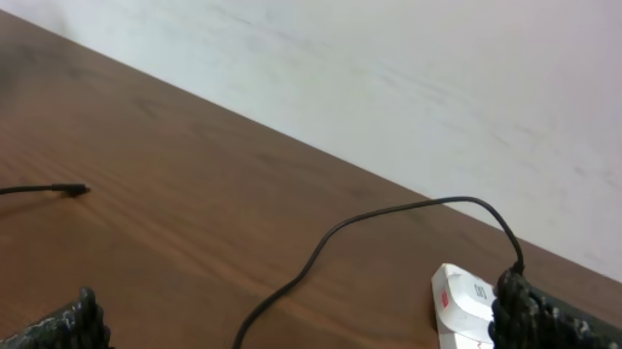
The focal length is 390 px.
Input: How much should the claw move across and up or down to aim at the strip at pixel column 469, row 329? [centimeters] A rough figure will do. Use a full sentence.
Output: Lining the jaws up with the strip at pixel column 469, row 329 requires a translation of 15cm right and 18cm down.
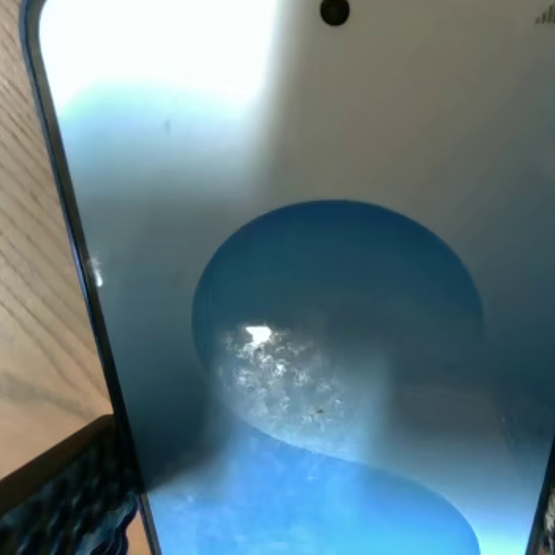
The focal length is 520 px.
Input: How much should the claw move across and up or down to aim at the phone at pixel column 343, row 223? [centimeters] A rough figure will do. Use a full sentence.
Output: Lining the jaws up with the phone at pixel column 343, row 223 requires a translation of 0cm right and 5cm up.
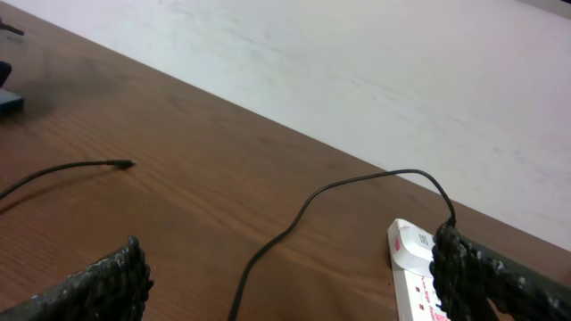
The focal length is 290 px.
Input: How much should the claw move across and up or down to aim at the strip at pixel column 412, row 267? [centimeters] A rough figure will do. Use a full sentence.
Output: Lining the jaws up with the strip at pixel column 412, row 267 requires a translation of 15cm right and 18cm down.
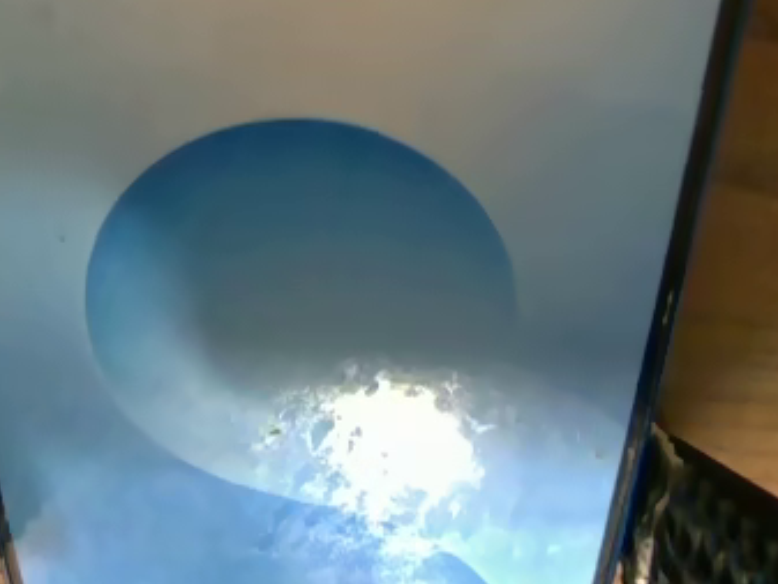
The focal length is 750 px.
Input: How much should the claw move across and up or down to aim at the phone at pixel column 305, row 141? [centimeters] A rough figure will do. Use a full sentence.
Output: Lining the jaws up with the phone at pixel column 305, row 141 requires a translation of 0cm right and 5cm up.
